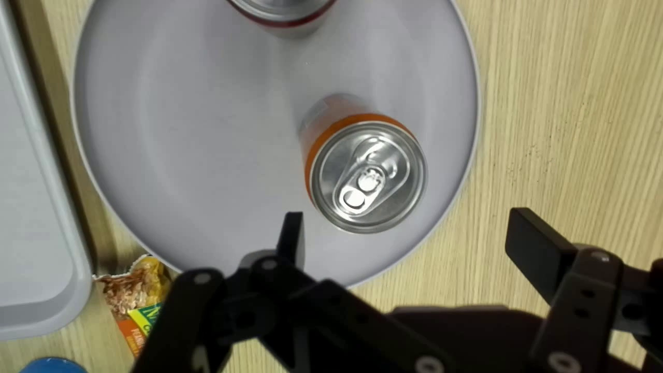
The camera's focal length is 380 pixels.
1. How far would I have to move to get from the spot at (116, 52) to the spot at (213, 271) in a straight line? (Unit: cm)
19.6 centimeters
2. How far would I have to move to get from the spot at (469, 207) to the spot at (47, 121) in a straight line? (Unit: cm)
30.8 centimeters
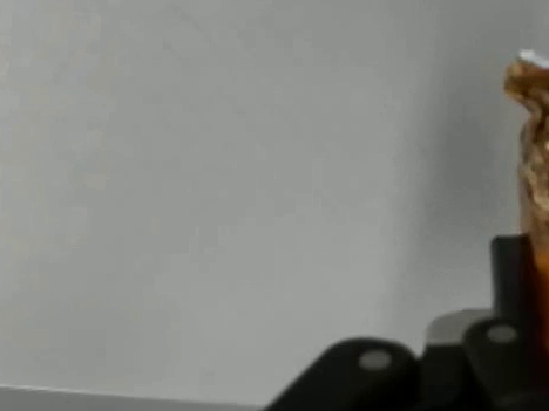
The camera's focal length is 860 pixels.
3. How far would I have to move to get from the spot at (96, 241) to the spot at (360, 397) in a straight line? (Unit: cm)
17.3 centimeters
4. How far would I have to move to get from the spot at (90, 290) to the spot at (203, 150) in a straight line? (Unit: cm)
5.7 centimeters
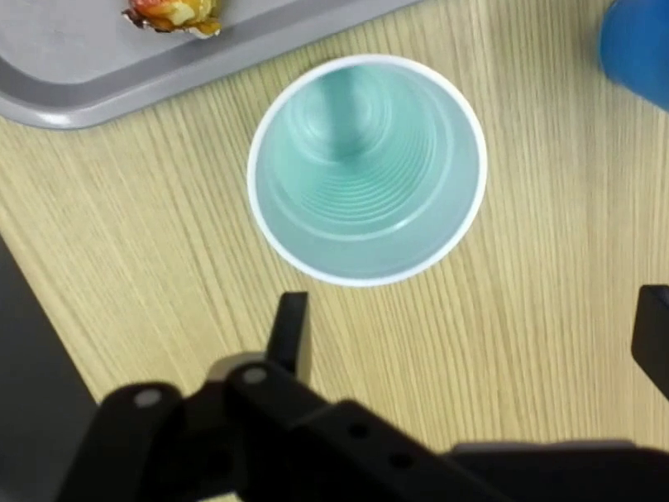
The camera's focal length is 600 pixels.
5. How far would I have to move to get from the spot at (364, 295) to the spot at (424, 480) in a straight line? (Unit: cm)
31.0 centimeters
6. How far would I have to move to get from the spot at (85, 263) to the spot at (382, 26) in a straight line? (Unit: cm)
21.7 centimeters
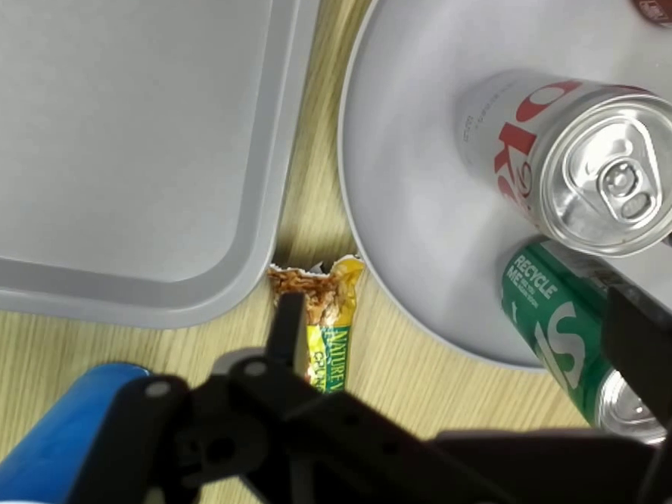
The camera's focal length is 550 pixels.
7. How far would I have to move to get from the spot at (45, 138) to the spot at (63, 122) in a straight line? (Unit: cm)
1.2 centimeters
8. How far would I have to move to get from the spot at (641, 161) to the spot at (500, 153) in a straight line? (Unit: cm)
4.9 centimeters
